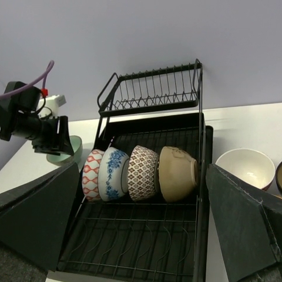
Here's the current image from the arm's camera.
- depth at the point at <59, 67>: 80.6 centimeters
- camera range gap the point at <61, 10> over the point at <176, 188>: 24.3 centimeters
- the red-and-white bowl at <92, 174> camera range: 47.5 centimeters
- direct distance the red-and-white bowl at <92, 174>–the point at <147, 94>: 37.7 centimeters
